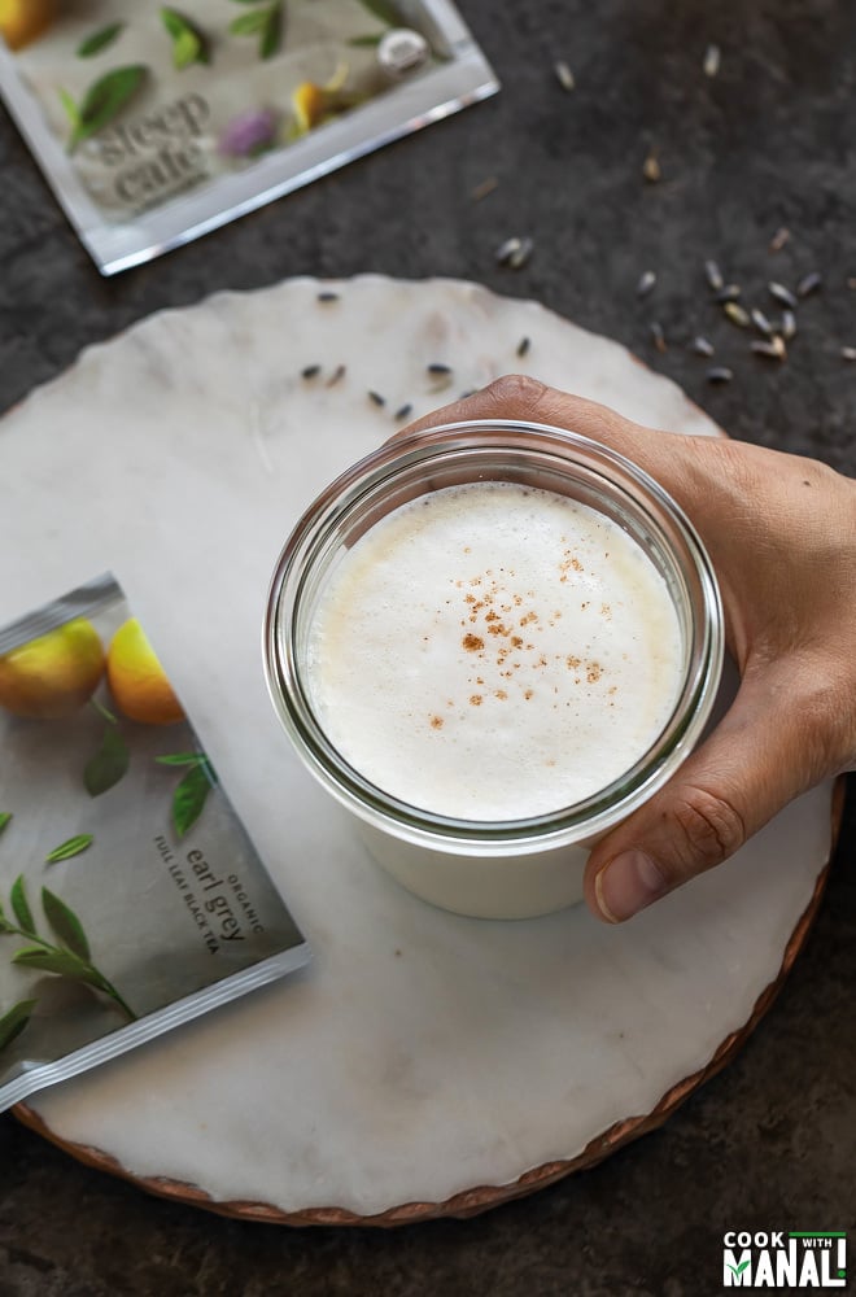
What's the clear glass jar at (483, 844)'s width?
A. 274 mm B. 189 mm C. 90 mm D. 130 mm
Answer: C. 90 mm
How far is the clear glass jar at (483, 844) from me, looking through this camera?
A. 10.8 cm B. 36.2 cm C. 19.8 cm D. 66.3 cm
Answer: B. 36.2 cm
